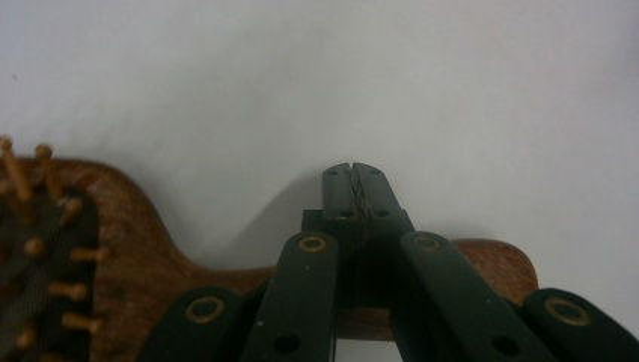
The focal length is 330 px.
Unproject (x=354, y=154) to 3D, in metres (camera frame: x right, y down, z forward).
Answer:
(0.012, -0.009, 0.115)

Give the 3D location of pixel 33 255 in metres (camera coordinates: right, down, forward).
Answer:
(-0.065, 0.017, 0.074)

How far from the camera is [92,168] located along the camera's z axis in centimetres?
8.0

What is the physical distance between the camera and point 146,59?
112mm

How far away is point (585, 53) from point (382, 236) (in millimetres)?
129

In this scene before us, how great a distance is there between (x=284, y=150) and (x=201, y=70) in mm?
40

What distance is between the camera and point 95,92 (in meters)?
0.108

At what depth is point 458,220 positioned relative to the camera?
11.5cm

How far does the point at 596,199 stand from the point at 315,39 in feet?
0.398

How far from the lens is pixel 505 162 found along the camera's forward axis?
12.1 cm

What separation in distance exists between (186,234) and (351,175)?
5.6 centimetres

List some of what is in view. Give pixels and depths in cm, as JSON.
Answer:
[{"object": "hairbrush", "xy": [142, 264], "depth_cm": 7.8}]

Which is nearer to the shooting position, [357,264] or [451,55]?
[357,264]

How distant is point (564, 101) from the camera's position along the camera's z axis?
0.420ft

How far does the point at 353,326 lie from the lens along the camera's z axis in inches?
3.19

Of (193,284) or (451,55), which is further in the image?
(451,55)

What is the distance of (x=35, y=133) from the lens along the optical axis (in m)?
0.104

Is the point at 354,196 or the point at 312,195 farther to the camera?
the point at 312,195
